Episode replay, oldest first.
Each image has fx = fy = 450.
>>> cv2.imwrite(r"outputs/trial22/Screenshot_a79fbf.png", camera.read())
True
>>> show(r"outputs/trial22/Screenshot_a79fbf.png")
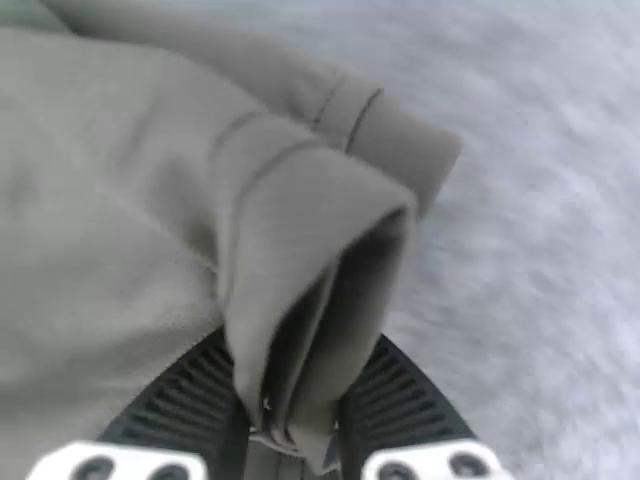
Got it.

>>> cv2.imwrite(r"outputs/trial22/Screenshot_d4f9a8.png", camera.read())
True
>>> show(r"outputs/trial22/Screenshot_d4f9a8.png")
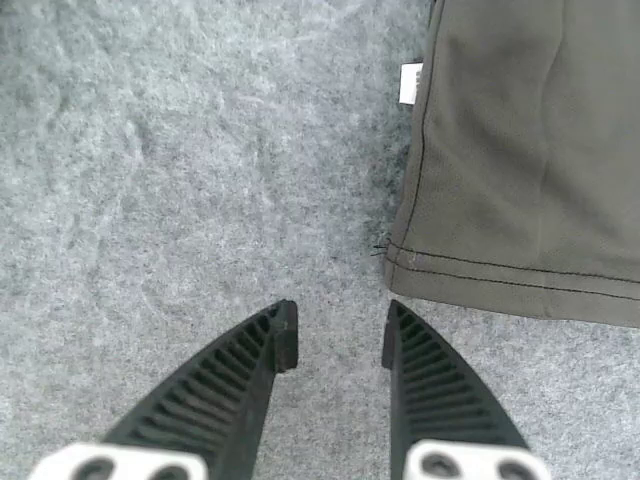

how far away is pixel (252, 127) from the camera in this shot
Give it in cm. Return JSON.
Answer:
{"value_cm": 18}
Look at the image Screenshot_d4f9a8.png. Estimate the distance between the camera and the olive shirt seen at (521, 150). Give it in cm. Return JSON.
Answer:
{"value_cm": 17}
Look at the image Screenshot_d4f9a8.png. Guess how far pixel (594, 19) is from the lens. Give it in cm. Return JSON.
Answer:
{"value_cm": 17}
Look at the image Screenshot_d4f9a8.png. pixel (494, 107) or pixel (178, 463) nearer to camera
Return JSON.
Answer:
{"value": "pixel (178, 463)"}
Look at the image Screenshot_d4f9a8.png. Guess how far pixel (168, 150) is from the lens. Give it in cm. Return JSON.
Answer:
{"value_cm": 18}
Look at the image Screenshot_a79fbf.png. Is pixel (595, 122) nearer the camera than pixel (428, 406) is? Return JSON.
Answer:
{"value": false}
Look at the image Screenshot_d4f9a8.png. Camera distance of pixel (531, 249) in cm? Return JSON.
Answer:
{"value_cm": 17}
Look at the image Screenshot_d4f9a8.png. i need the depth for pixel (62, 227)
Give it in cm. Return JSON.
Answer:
{"value_cm": 18}
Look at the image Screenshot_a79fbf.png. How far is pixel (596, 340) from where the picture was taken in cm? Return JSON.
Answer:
{"value_cm": 13}
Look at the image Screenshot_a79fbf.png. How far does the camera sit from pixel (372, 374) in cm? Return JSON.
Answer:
{"value_cm": 10}
